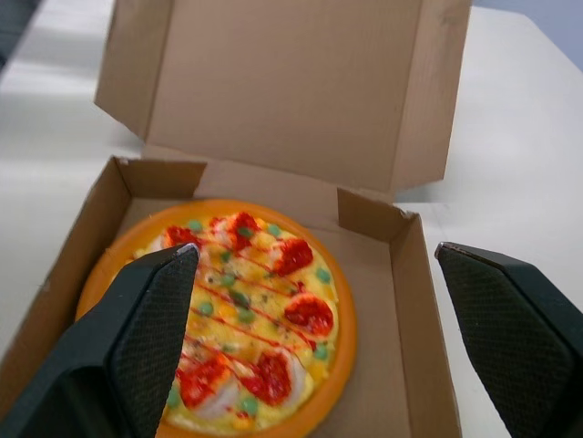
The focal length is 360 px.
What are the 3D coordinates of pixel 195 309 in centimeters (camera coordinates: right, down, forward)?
(-6.0, 5.5, 22.1)

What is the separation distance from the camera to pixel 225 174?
307 mm

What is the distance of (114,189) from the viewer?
0.25 metres

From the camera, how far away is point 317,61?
0.31 meters

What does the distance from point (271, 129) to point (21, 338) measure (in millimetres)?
229

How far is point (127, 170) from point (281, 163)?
0.416 feet

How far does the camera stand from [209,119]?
0.31 m

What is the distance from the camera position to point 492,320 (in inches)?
3.01

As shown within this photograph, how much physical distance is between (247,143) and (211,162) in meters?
0.04

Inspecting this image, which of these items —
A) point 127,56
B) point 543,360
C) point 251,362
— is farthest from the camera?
point 127,56

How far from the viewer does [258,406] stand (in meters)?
0.19

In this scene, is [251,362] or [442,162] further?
[442,162]

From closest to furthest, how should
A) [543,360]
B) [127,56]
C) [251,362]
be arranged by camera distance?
[543,360], [251,362], [127,56]

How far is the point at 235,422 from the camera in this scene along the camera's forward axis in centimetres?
18.8

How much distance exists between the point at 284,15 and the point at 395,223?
0.654 ft

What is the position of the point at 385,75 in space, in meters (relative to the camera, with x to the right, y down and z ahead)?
(0.082, -0.128, 0.312)

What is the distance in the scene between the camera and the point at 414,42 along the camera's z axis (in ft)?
1.01

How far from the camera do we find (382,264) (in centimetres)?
28.4

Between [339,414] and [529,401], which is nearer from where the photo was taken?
[529,401]

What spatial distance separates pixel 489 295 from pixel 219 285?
18.1 cm

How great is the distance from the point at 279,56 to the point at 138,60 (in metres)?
0.12

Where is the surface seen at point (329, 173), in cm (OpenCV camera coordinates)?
(3.4, -4.3, 32.3)

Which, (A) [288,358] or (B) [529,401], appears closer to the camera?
(B) [529,401]
